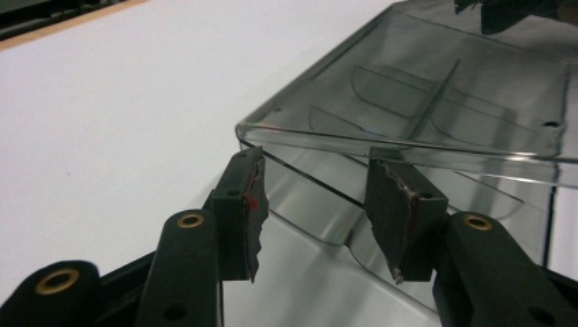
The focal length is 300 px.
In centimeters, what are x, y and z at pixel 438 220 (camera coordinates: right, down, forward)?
(3.7, 1.4, 7.2)

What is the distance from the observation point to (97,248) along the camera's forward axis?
14.6cm

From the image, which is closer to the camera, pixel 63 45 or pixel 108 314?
pixel 108 314

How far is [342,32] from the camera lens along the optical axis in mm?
310

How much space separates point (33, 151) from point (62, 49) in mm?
141

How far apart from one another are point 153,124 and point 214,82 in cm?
6.3

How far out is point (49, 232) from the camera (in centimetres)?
15.1

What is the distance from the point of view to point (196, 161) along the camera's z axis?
0.185m

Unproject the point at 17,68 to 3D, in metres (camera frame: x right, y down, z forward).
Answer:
(-0.233, -0.081, 0.252)

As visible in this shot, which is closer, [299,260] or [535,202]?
[299,260]

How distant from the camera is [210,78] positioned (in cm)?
24.7

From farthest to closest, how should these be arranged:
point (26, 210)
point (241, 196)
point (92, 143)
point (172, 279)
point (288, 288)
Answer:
point (92, 143) → point (26, 210) → point (288, 288) → point (241, 196) → point (172, 279)

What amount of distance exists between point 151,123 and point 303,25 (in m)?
0.199

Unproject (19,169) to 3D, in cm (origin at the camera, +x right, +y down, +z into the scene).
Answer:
(-16.3, 0.4, 17.8)

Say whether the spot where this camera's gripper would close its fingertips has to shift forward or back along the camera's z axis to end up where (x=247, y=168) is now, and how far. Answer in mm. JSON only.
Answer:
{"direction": "back", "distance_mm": 24}

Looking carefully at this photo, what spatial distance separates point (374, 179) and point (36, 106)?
0.252m

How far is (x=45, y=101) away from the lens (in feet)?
0.730

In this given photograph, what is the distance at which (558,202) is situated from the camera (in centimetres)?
17.1

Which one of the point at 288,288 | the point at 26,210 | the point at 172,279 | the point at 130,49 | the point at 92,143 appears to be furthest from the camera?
the point at 130,49

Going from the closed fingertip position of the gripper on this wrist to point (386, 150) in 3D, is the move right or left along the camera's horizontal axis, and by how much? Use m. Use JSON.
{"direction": "right", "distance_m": 0.021}

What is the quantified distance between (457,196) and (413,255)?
0.118 metres

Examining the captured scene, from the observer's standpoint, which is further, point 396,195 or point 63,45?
point 63,45

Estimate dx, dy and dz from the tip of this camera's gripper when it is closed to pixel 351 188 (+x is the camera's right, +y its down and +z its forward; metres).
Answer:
(0.026, 0.007, 0.059)

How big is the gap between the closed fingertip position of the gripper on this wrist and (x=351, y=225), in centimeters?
5.3

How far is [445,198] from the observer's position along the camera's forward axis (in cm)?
7.1

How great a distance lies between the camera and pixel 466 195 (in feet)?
0.569

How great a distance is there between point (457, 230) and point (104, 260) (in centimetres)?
15.1
